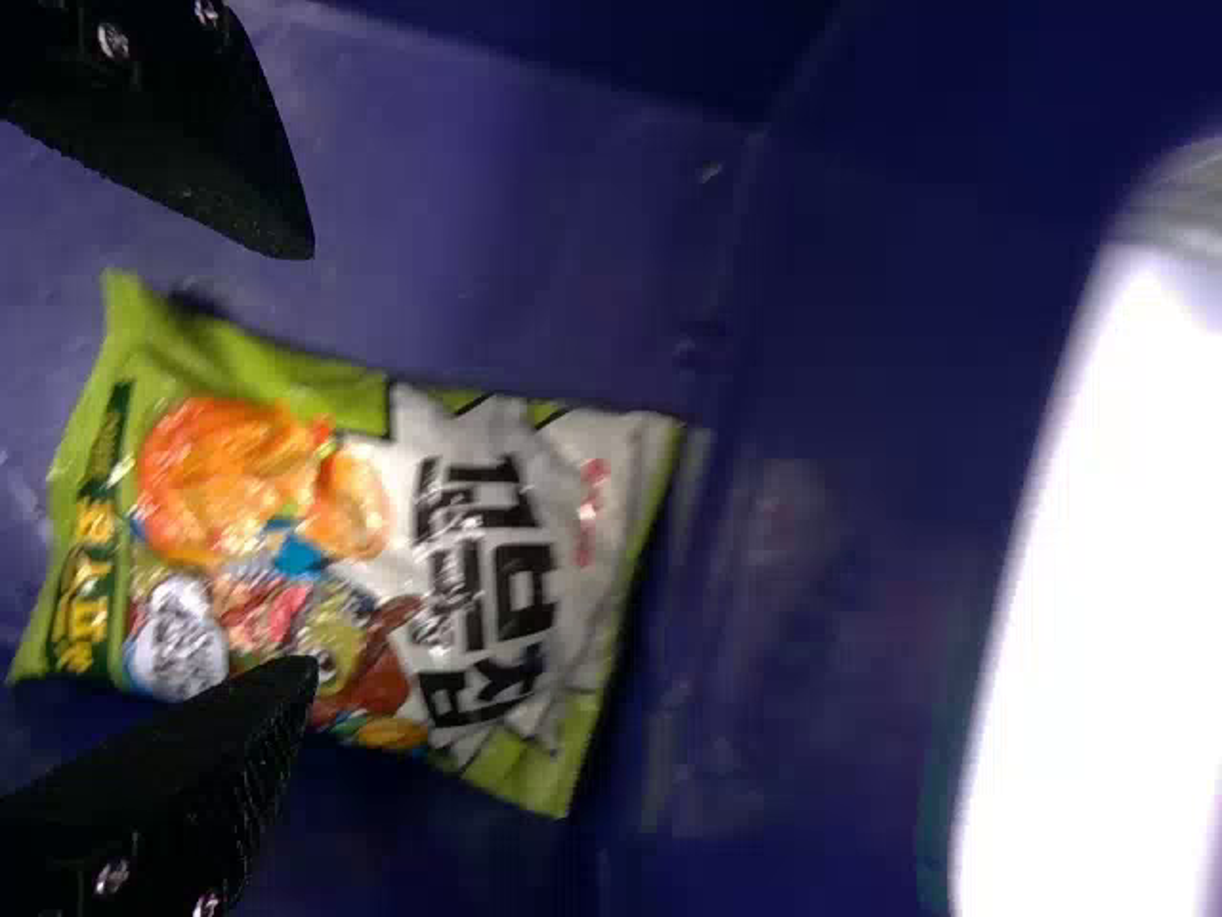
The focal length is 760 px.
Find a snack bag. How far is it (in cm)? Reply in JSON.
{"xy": [480, 595], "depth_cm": 28.7}
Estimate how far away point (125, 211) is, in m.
0.327
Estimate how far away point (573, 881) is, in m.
0.285
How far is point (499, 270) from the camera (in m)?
0.336
